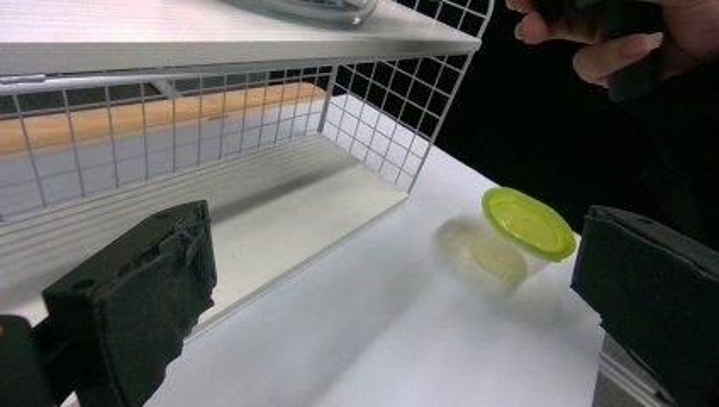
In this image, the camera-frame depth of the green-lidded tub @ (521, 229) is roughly 38 centimetres.
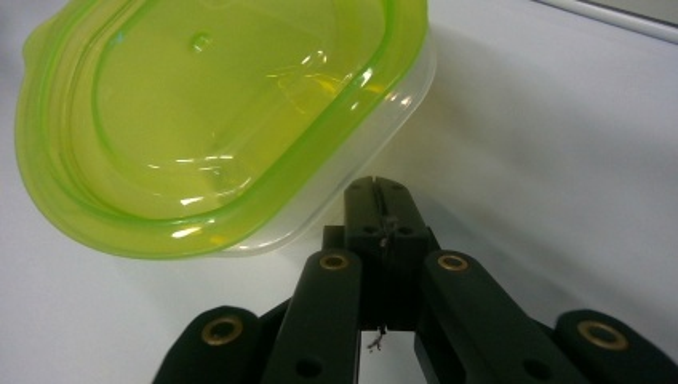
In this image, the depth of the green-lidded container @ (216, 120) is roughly 15 centimetres.
